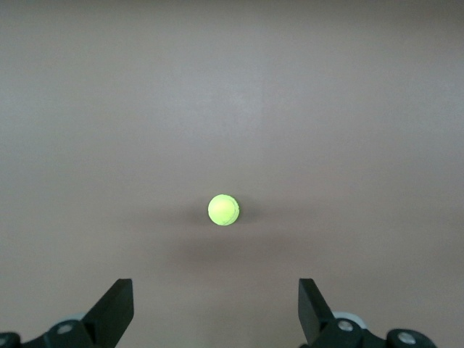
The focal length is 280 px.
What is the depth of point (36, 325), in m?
0.66
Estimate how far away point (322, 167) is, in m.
0.62
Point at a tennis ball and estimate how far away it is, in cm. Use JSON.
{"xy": [222, 208], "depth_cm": 58.3}
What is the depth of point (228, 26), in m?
0.59
